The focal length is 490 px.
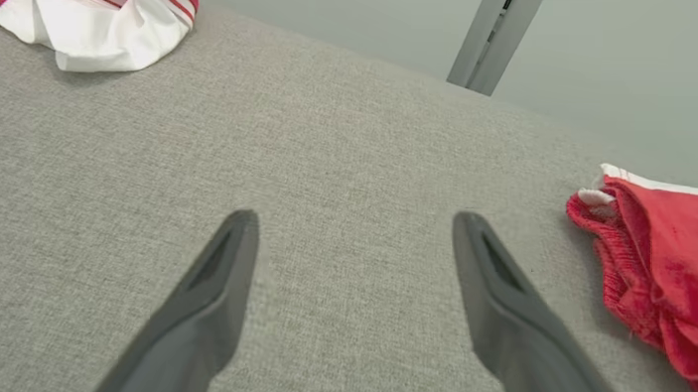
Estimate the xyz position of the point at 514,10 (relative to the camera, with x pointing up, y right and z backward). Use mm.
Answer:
(262, 234, -682)

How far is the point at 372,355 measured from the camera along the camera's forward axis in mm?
191

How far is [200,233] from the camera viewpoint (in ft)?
0.69

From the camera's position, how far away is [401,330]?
0.665 ft

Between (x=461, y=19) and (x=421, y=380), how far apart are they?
612 mm

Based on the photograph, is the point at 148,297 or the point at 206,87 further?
the point at 206,87

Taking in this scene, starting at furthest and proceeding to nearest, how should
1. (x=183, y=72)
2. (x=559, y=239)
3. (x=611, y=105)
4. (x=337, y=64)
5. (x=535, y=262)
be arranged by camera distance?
1. (x=611, y=105)
2. (x=337, y=64)
3. (x=183, y=72)
4. (x=559, y=239)
5. (x=535, y=262)

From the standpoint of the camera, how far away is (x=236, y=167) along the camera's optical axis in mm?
249

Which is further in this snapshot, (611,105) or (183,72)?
(611,105)

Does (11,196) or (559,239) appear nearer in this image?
(11,196)

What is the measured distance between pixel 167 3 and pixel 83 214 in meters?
0.18

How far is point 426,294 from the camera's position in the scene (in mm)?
221

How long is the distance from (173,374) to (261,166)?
0.19 m

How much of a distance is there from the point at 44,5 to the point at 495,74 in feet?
2.05

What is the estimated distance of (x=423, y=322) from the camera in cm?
20.9

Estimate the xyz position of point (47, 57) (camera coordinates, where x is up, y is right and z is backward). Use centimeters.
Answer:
(8.3, -17.9, -28.1)

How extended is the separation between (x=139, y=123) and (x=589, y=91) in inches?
27.40

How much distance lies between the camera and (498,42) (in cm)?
71.2

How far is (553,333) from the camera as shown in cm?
7.2

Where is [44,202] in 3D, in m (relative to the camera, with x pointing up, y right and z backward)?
(-0.003, -0.128, -0.200)

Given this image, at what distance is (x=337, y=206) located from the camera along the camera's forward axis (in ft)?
0.81

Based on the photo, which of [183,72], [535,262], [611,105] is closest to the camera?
[535,262]

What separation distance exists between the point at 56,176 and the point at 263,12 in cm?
55.3
